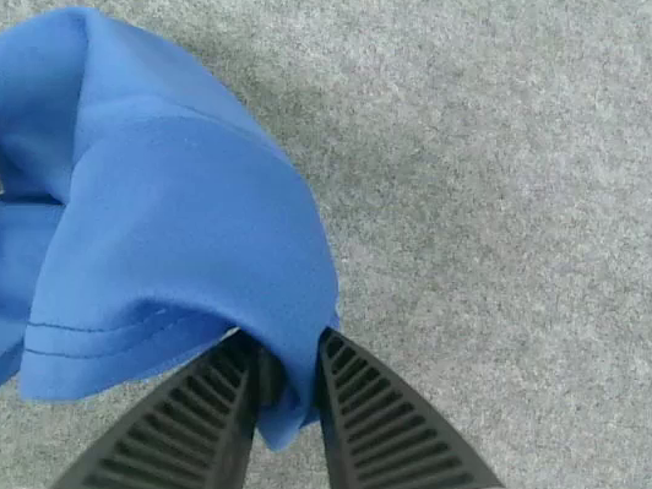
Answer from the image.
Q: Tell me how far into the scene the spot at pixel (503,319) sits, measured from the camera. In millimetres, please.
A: 359
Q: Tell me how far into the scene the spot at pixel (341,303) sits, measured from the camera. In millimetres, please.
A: 326
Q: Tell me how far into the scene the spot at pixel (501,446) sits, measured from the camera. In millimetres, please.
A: 357
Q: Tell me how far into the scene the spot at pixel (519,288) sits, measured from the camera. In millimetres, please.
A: 363
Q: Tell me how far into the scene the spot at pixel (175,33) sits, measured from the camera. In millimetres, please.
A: 303
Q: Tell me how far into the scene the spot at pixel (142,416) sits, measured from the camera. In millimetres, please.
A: 94
